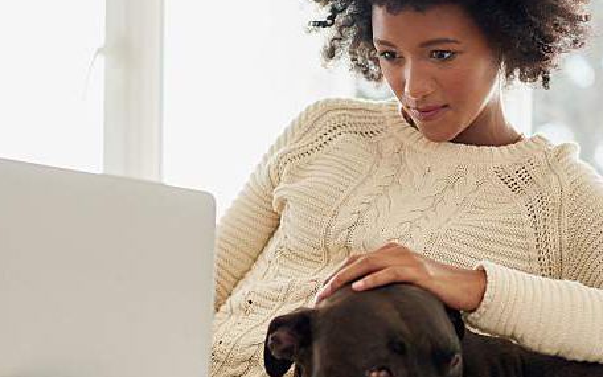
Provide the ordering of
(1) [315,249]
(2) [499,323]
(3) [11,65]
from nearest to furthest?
(2) [499,323]
(1) [315,249]
(3) [11,65]

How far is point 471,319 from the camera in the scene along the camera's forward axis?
194 centimetres

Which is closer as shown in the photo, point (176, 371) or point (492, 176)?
point (176, 371)

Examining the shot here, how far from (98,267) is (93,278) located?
0.05 ft

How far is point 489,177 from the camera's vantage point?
2304 mm

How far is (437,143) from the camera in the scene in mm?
2380

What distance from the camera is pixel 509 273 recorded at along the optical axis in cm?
195

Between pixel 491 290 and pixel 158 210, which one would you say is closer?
pixel 158 210

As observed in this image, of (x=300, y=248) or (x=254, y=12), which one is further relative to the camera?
(x=254, y=12)

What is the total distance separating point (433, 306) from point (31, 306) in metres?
0.54

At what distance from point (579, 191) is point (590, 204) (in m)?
0.04

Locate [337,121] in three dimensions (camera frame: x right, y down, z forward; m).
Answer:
(0.07, -0.12, 2.49)

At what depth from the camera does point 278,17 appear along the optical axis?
4.25m

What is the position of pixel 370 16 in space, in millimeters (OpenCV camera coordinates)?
(129, -319, 2521)

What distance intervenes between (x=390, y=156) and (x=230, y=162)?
5.66ft

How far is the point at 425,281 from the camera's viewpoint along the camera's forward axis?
186cm

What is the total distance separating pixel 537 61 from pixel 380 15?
0.32m

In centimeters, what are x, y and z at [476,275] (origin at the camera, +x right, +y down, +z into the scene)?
(25, 13, 195)

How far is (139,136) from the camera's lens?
3757 mm

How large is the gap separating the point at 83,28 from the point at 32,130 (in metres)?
0.32

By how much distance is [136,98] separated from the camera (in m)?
3.76

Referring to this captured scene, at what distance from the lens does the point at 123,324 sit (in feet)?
5.00

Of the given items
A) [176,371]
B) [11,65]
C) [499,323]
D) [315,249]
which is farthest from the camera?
[11,65]
